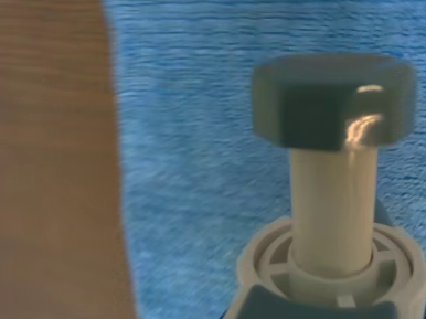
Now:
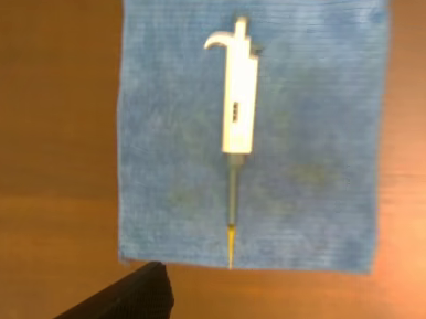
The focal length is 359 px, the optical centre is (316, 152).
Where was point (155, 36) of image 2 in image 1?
[176, 78]
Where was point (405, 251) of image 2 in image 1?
out of view
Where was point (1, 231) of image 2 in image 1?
out of view
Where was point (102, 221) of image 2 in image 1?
out of view
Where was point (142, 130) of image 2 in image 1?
[169, 257]
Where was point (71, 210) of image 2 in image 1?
out of view
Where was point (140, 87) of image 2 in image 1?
[158, 180]
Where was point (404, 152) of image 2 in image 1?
out of view
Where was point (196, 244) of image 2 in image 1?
out of view
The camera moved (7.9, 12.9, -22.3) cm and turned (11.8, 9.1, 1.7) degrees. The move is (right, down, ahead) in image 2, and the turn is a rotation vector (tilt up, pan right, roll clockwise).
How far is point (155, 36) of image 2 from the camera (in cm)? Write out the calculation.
In image 1: (176, 78)
Lens distortion: small
With the camera's turn undone = (176, 78) rotated by (-11.8, -9.1, -1.7) degrees = (108, 156)
Parallax in y = 156 - 36 = 120 px
Pixels from centre = 156 - 152 = 4 px
Depth = (focal length · move down - pixels from centre · move ahead) / parallax = (359 · 12.9 - 4 · (-22.3)) / 120 = (4631.1 - (-89.2)) / 120 = 4720.3 / 120 = 39.3 cm
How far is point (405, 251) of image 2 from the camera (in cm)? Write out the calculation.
In image 1: out of view, so can't triangulate
Estimated depth ≈ 40.3 cm
